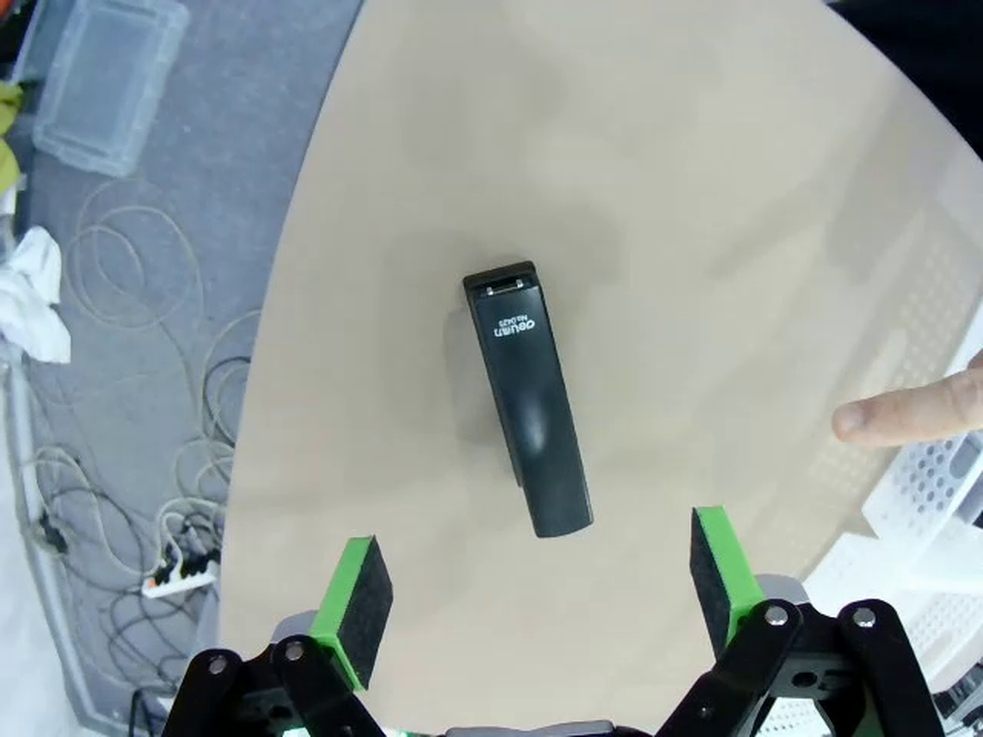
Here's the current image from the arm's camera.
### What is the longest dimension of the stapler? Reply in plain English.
0.118 m, roughly.

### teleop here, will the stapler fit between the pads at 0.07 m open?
Yes.

